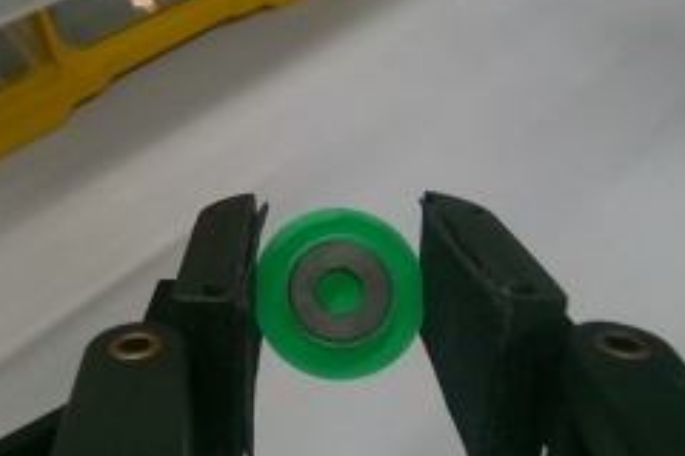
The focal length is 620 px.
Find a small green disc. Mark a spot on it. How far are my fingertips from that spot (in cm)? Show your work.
Where the fingertips would meet: at (327, 251), depth ≈ 11.4 cm
Small green disc: at (338, 360), depth ≈ 8.9 cm
Ahead = object depth − fingertip depth = 8.9 − 11.4 = -2.5 cm
Right of the fingertips ≈ -0.1 cm
Down from the fingertips ≈ 1.4 cm
Straight-line distance = √(ahead² + right² + down²) = √((-2.5)² + (-0.1)² + 1.4²) = 2.9 cm
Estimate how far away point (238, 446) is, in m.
0.08
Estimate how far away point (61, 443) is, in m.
0.06
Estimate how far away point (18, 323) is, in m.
0.24
